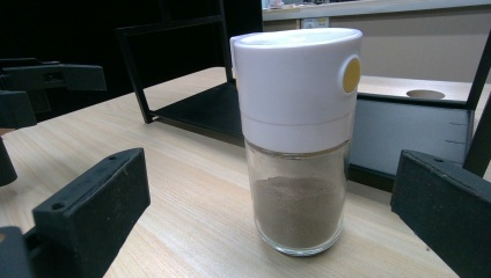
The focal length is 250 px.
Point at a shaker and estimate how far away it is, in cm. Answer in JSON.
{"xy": [298, 139], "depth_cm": 12.2}
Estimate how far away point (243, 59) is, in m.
0.117
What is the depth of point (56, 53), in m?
1.046
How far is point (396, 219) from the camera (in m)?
0.191
